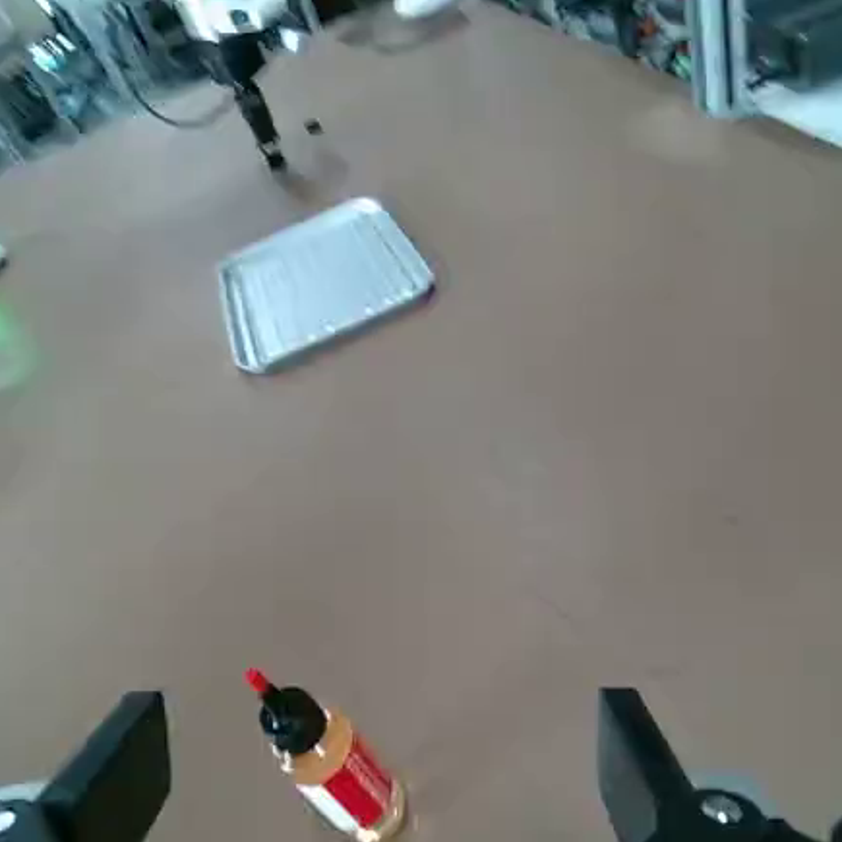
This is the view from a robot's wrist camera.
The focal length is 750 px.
In the robot's wrist image, does the tool tip move up or down to aim at the bottle?
a. up
b. down
Answer:
b
how far till the fingertips are even with the bottle
a. 13 cm
b. 8 cm
Answer:
a
For alignment with the bottle, what lateral step should the arm take?
a. left by 3 cm
b. right by 3 cm
Answer:
a
